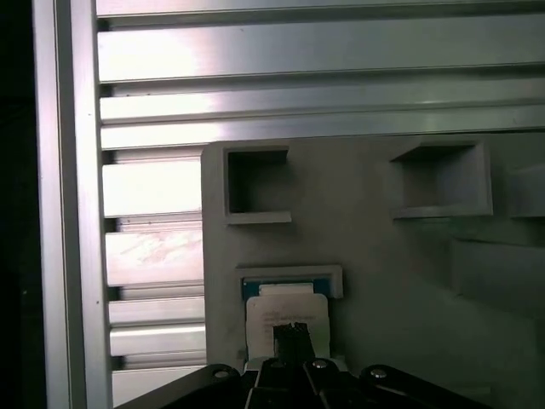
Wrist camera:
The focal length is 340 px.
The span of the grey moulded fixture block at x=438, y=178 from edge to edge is 3.6 centimeters.
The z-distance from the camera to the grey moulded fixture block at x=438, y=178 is 19.0 centimeters.
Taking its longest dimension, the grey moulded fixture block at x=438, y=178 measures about 5.2 centimeters.
